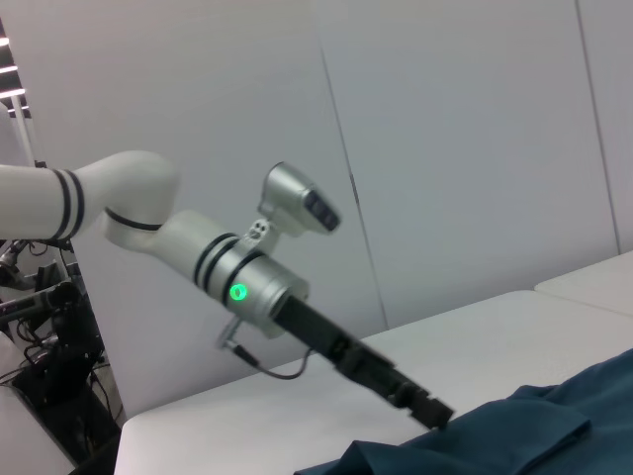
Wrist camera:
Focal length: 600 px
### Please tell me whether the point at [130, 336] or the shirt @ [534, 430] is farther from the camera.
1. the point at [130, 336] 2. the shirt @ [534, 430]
1. the point at [130, 336]

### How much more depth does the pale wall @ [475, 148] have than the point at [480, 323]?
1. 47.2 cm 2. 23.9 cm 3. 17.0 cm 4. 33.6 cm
3. 17.0 cm

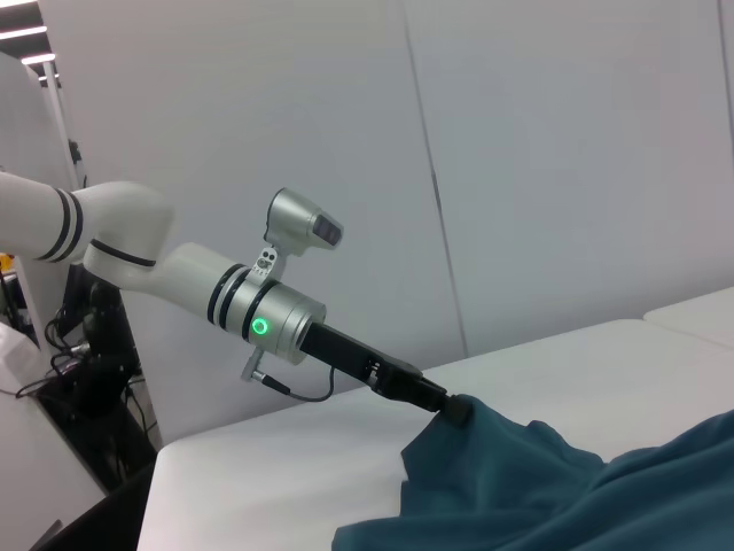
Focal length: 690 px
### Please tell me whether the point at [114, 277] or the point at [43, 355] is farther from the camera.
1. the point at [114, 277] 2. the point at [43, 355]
2. the point at [43, 355]

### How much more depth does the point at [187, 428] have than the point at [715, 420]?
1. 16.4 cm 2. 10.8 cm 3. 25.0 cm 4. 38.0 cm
4. 38.0 cm

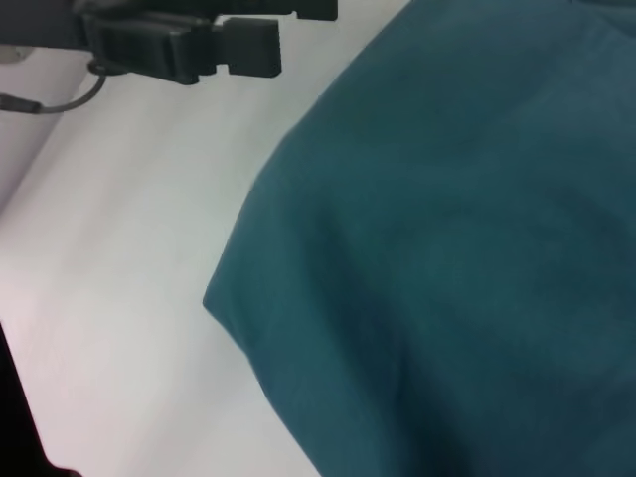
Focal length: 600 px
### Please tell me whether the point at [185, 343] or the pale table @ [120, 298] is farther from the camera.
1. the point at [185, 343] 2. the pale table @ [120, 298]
2. the pale table @ [120, 298]

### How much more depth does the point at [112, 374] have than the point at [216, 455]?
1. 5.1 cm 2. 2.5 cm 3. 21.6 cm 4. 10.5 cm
4. 10.5 cm

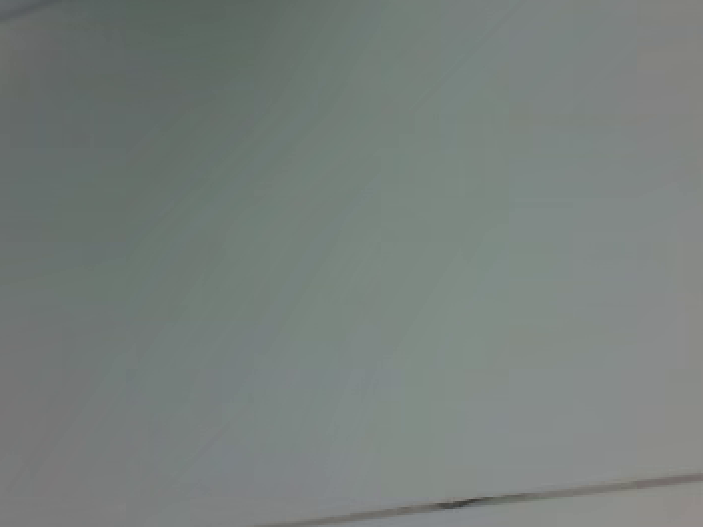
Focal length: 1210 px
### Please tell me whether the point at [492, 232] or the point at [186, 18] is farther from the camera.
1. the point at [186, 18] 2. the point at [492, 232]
1. the point at [186, 18]

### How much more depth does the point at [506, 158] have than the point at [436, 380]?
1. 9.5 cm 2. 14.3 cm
1. 9.5 cm

